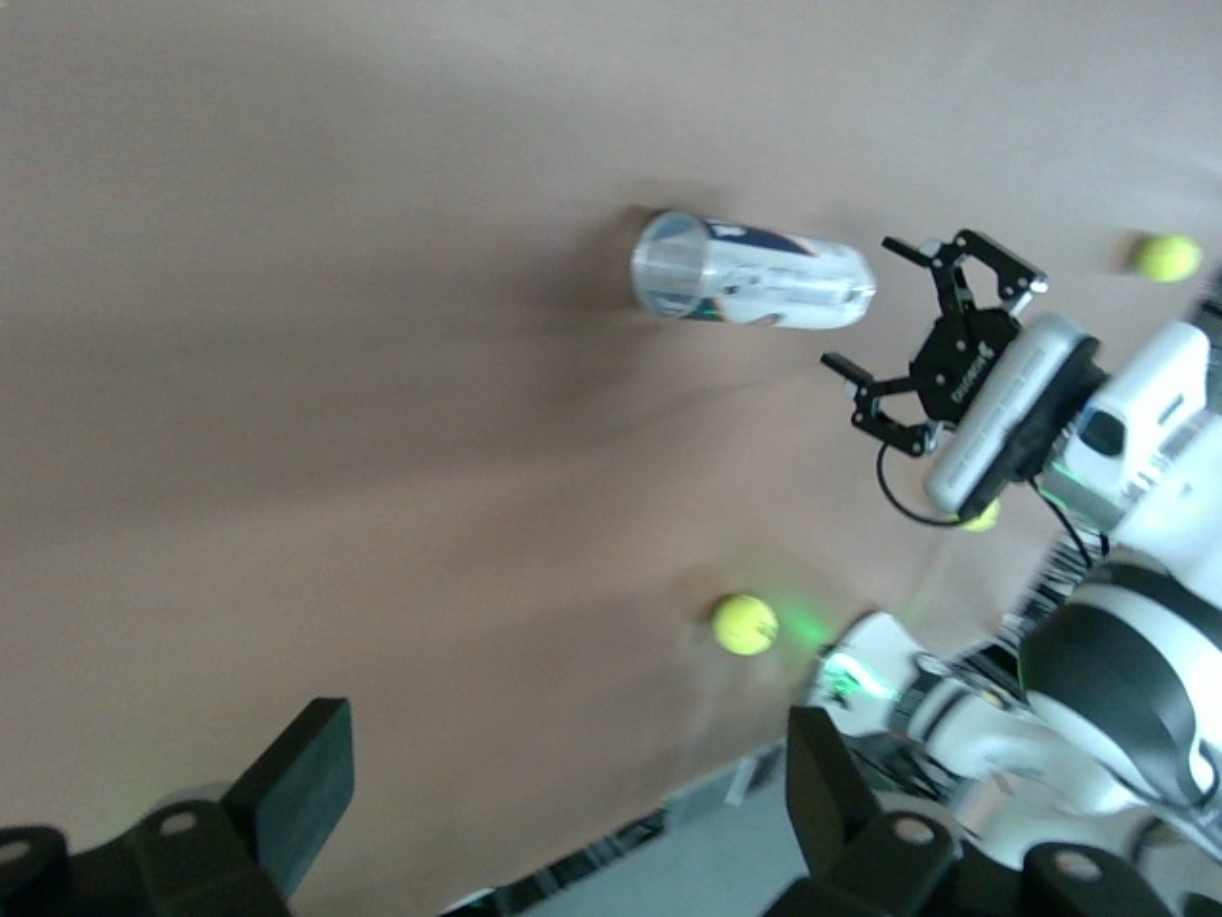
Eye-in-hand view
[request] Is the yellow tennis ball at (745, 621) too wide to fit between the fingers when they open to 4 cm?
[reply] Yes
[request] Is the can at (701, 268) less broad than 4 cm?
[reply] No
[request] To get the yellow tennis ball at (745, 621) to the can at (701, 268), which way does it have to go in the frame: down or up?
[reply] Up
[request] is the yellow tennis ball at (745, 621) closer to the camera than the can at (701, 268) or farther? one word please
[reply] Farther
